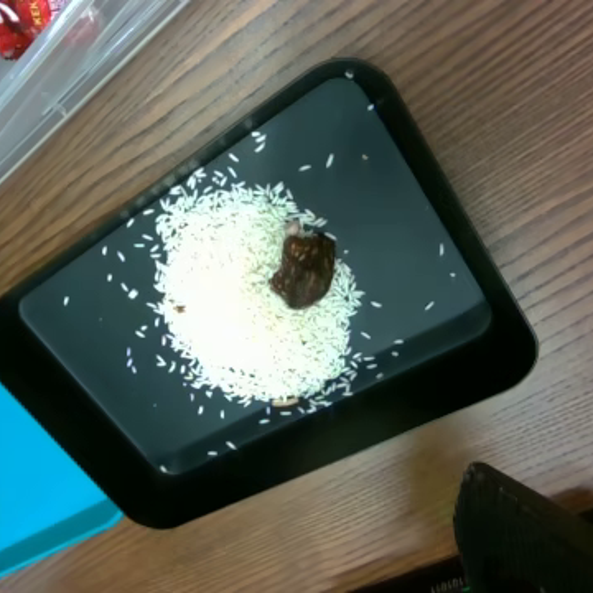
| the black tray @ (55, 348) width, estimated (m) | 0.194 |
| the rice @ (261, 348) depth (from camera) (m) | 0.330 |
| real length of the black tray @ (55, 348) (m) | 0.274 |
| camera range to the black tray @ (55, 348) (m) | 0.356 |
